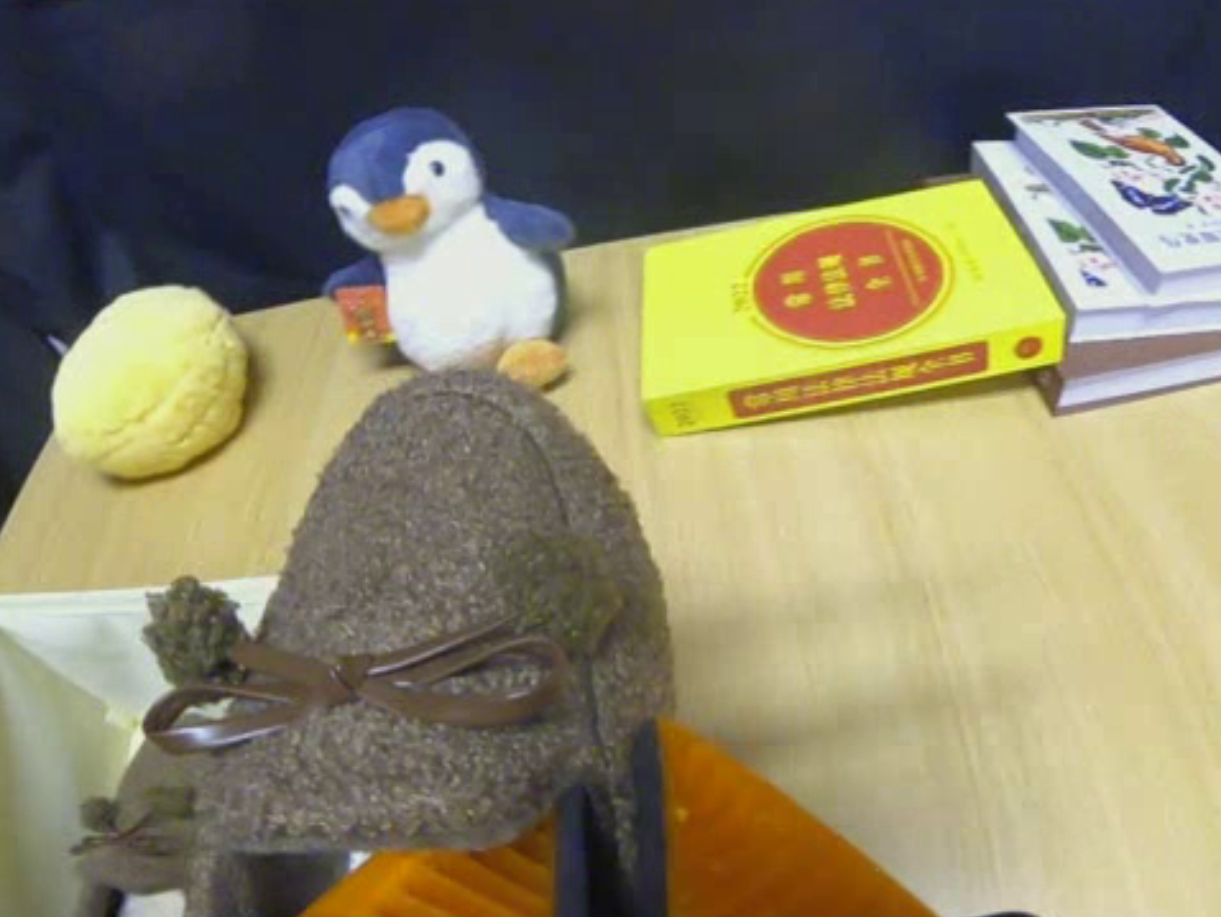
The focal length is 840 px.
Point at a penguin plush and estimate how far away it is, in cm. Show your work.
Position in the image: (448, 249)
Opposite edges: (346, 236), (565, 252)
Size in the image = √((565 - 346)² + (252 - 236)²) = 220 px
True size ≈ 14.6 cm
Distance = focal length · true size / size in the image = 840 · 14.6 / 220 = 55.7 cm
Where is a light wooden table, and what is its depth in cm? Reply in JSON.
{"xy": [1002, 614], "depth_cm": 38.2}
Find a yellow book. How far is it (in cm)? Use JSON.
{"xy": [846, 312], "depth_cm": 49.9}
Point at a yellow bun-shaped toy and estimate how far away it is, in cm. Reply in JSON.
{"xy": [151, 381], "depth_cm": 52.1}
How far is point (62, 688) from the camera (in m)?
0.317
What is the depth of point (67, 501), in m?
0.564
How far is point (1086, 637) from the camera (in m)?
0.360
